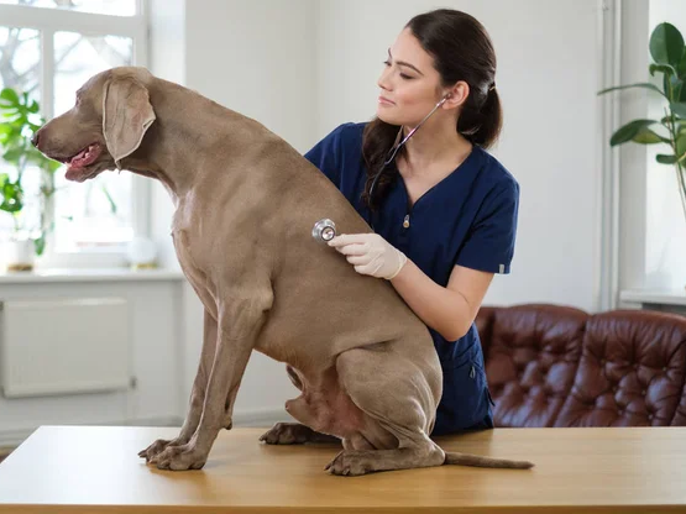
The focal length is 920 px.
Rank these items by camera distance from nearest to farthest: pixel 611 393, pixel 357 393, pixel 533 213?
pixel 357 393, pixel 611 393, pixel 533 213

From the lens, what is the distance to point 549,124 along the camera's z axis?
12.4 ft

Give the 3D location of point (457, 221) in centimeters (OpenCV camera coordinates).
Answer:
(21, -6, 168)

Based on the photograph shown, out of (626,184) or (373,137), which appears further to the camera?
(626,184)

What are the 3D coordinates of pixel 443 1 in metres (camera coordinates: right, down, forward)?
(0.46, -1.16, 4.18)

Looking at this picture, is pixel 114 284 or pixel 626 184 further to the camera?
pixel 114 284

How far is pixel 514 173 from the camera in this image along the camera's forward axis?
3911mm

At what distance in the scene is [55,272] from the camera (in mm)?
4433

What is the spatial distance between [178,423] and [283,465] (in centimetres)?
334

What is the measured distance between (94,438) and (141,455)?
0.64 ft

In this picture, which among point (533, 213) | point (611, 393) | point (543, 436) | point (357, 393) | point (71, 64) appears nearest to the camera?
point (357, 393)

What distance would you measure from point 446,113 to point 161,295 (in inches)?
123

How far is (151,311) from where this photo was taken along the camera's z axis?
14.9ft

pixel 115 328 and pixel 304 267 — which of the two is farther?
pixel 115 328

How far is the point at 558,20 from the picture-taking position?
3712 millimetres

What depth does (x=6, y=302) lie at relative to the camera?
4.16 meters

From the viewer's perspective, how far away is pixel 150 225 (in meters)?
4.86

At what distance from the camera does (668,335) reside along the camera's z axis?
2.96 metres

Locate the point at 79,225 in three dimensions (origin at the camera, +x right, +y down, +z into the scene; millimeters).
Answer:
(-1348, -161, 4703)

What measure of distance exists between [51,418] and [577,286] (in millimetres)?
2507

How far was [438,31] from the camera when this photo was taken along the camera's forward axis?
1.61m

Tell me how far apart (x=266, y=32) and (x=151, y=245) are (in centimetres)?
126

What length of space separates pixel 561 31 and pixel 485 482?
8.99ft
